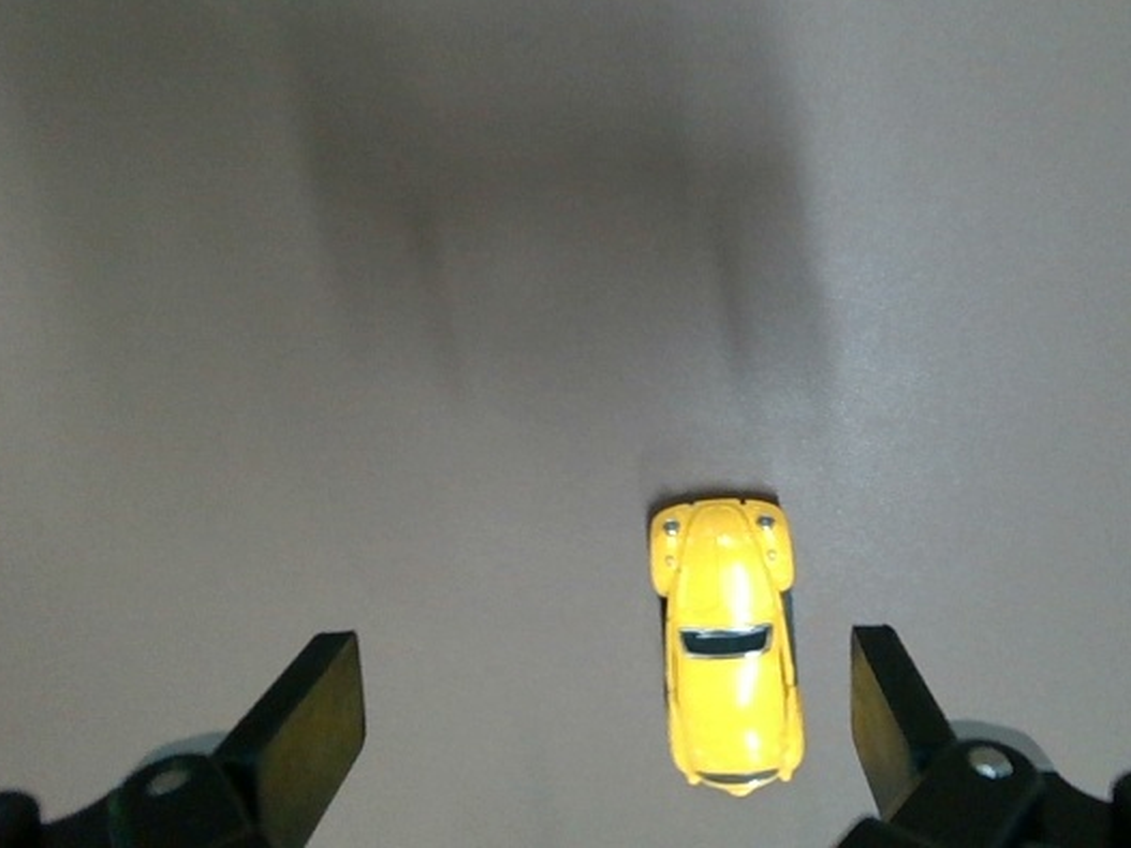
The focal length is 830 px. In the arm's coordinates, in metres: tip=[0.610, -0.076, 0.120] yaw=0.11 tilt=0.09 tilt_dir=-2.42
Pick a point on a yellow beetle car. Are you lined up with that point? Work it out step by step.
Yellow beetle car: at (717, 548)
Going straight down, the gripper lands at: (655, 451)
Gap right in the picture ≈ 0.021 m
Gap up in the picture ≈ -0.016 m
Picture right, in the arm's axes = (cos(yaw), sin(yaw)) = (cos(0.11), sin(0.11)) = (0.994, 0.110)
Picture up, in the arm's axes = (-sin(yaw), cos(yaw)) = (-0.110, 0.994)
Move = gap right × picture right + gap up × picture up = 0.021 × (0.994, 0.110) + (-0.016) × (-0.110, 0.994) = (0.023, -0.014) m
New position = tip + move = (0.610, -0.076) + (0.023, -0.014) = (0.633, -0.090) m
Distance to move = √(0.023² + (-0.014)²) = 0.027 m
Lined up (within 0.02 m)? 0.027 ≥ 0.02, so no
